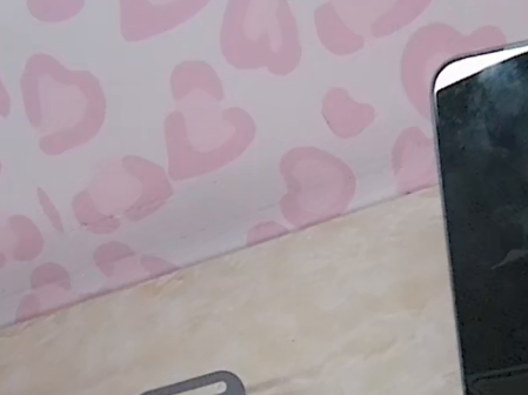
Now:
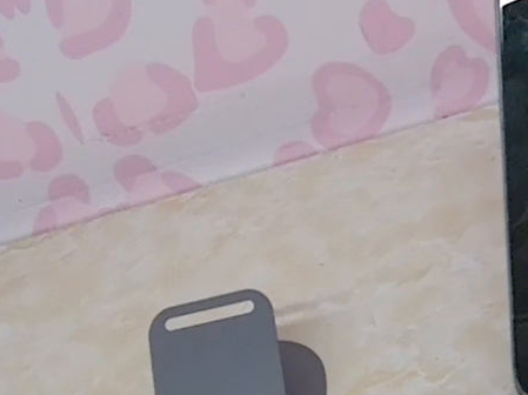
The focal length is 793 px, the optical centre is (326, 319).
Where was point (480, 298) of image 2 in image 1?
[442, 367]
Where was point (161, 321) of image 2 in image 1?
out of view
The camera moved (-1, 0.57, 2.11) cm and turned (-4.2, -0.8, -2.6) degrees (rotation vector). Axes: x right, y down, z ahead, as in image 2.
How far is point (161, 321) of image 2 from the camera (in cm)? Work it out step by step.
Same point in image 1: out of view, so can't triangulate
Estimated depth ≈ 35.8 cm
